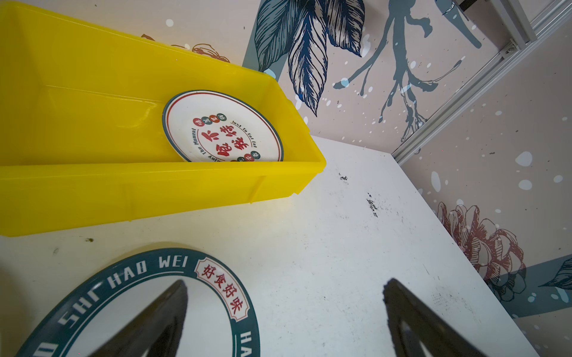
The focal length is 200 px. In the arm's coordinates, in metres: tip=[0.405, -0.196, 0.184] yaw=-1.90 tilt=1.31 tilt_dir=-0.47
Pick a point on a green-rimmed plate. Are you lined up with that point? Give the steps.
Green-rimmed plate: pixel (213, 321)
Where the gripper would land if lowered vertically: (206, 349)
Error right in the picture ~ 0.000 m
Error up in the picture ~ 0.021 m
Picture right, in the arm's axes = (cos(yaw), sin(yaw)) = (cos(-1.90), sin(-1.90)) = (-0.323, -0.946)
Picture up, in the arm's axes = (-sin(yaw), cos(yaw)) = (0.946, -0.323)
Move = error right * picture right + error up * picture up = 0.000 * (-0.323, -0.946) + 0.021 * (0.946, -0.323) = (0.020, -0.007) m
Goal = tip + move = (0.405, -0.196) + (0.020, -0.007) = (0.425, -0.203) m
Distance to move = sqrt(0.020**2 + (-0.007)**2) = 0.021 m
Lined up (within 0.02 m)? 0.021 >= 0.02, so no
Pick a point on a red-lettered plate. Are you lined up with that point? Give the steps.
Red-lettered plate: pixel (222, 126)
Where the gripper would land if lowered vertically: (206, 349)
Error right in the picture ~ -0.055 m (as if seen from straight overhead; perspective puts the point's pixel right of the landing spot)
Error up in the picture ~ 0.285 m
Picture right, in the arm's axes = (cos(yaw), sin(yaw)) = (cos(-1.90), sin(-1.90)) = (-0.323, -0.946)
Picture up, in the arm's axes = (-sin(yaw), cos(yaw)) = (0.946, -0.323)
Move = error right * picture right + error up * picture up = -0.055 * (-0.323, -0.946) + 0.285 * (0.946, -0.323) = (0.287, -0.040) m
Goal = tip + move = (0.405, -0.196) + (0.287, -0.040) = (0.692, -0.236) m
Distance to move = sqrt(0.287**2 + (-0.040)**2) = 0.290 m
Lined up (within 0.02 m)? 0.290 >= 0.02, so no
